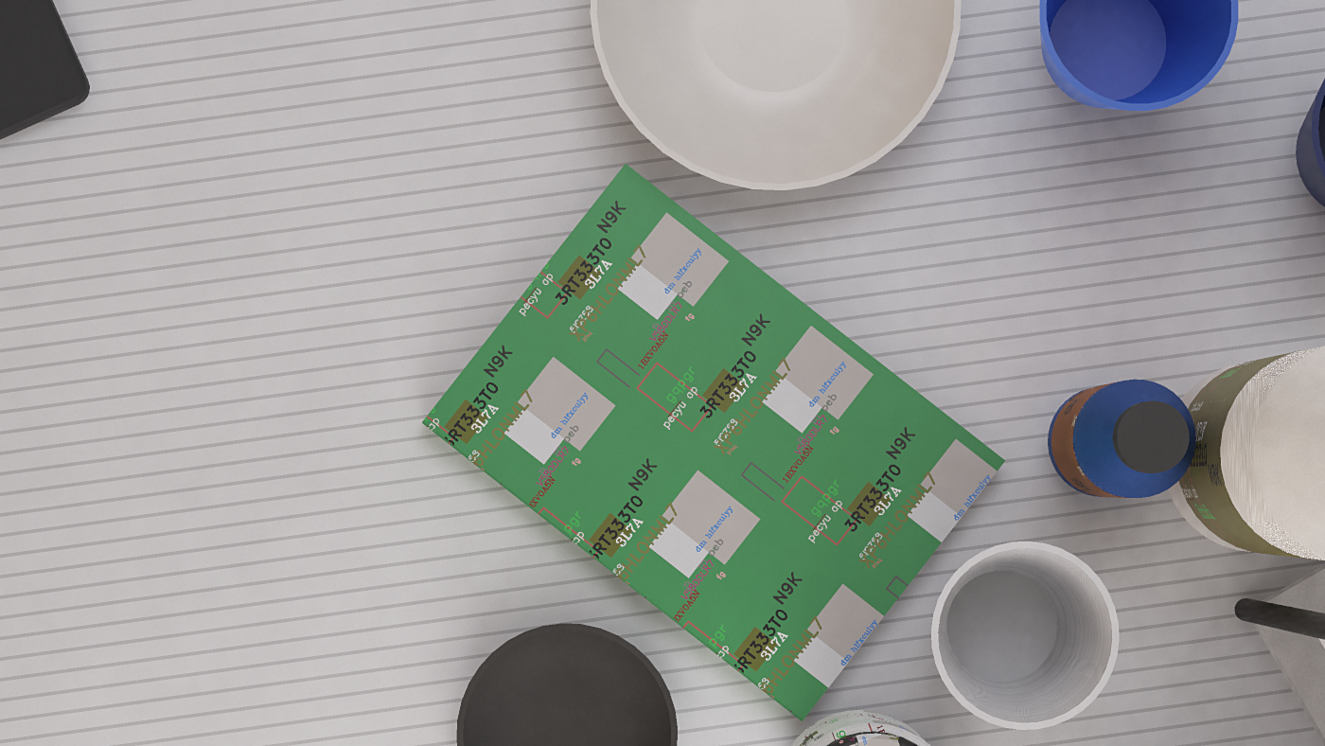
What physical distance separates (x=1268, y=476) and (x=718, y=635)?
31.3 centimetres

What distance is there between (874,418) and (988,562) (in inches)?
3.59

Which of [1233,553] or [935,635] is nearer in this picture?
[935,635]

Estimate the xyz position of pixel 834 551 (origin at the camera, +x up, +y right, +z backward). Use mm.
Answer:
(-81, 78, -1466)

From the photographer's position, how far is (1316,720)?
146.7 centimetres

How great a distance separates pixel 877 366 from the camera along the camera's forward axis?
4.819 ft

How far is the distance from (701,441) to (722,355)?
4.0cm

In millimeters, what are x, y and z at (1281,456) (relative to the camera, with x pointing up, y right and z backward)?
(-32, 239, -1238)

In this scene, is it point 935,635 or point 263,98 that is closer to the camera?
point 935,635

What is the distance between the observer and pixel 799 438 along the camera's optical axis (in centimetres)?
146.8

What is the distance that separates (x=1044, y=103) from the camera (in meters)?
1.490

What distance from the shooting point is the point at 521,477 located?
1.467m

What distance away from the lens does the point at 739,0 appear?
148.7 centimetres

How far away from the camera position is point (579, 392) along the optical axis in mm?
1468

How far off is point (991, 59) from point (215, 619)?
44.3cm

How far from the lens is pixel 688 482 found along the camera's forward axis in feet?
4.813

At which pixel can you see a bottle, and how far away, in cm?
[1122,439], 133.3 cm
